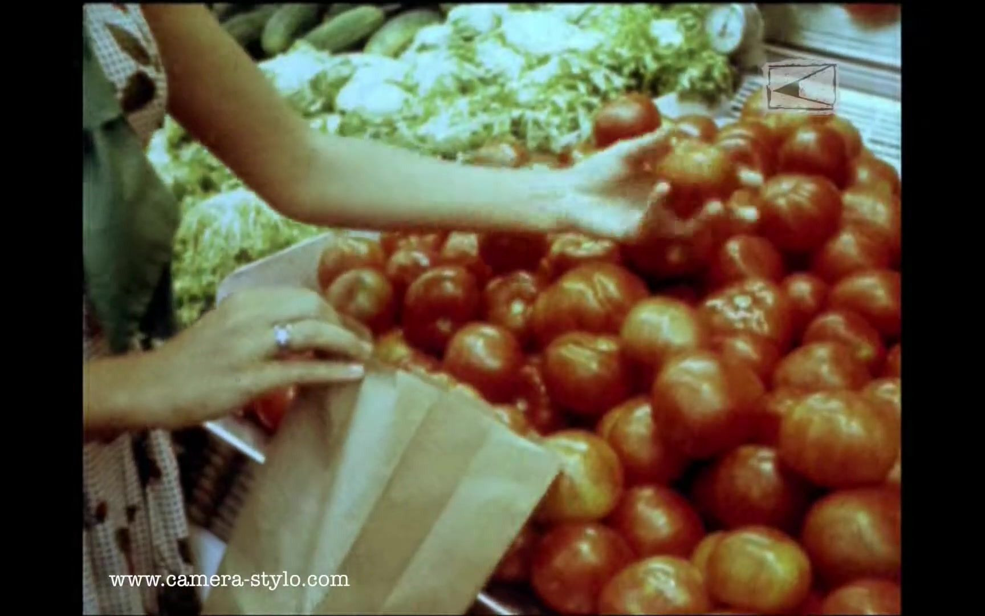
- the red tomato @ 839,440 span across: 76 millimetres
